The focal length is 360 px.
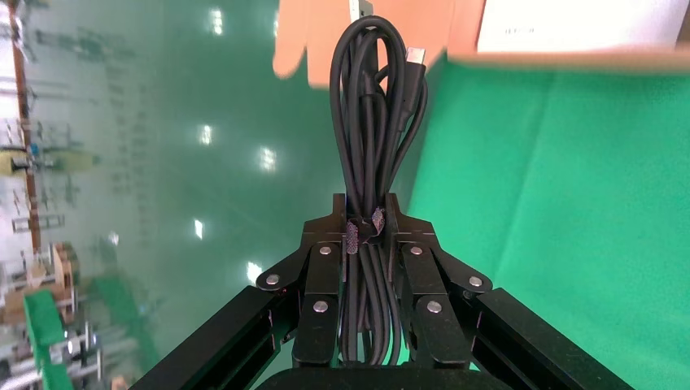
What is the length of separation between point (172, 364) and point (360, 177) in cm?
10.0

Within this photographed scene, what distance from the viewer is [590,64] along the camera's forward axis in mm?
282

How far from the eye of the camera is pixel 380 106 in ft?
0.491

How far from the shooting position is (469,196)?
362 mm

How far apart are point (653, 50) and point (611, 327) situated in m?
0.223

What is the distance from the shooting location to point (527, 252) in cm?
33.4

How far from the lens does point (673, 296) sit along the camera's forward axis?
27.0cm

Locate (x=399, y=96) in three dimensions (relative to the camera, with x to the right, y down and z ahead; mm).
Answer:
(22, -43, 148)

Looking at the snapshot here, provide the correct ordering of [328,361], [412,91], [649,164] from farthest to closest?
[649,164] → [412,91] → [328,361]

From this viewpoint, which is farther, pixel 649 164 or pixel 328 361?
pixel 649 164

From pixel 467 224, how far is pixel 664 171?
0.161 meters

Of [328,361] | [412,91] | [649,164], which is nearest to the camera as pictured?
[328,361]

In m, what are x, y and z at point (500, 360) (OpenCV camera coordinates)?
(0.042, 0.044, 0.096)

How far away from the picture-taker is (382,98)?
15.0 cm

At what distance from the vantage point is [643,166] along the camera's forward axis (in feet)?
0.889

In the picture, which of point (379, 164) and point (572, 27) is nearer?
point (379, 164)

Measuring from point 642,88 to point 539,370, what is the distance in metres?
0.283

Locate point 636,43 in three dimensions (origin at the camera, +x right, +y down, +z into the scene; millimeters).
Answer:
(217, -116, 262)

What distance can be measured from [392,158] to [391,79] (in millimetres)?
33

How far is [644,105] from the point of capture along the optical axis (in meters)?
0.265

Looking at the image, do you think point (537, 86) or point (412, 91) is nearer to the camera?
point (412, 91)

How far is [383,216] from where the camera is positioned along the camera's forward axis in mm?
158

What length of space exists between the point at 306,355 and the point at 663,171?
1.032 ft
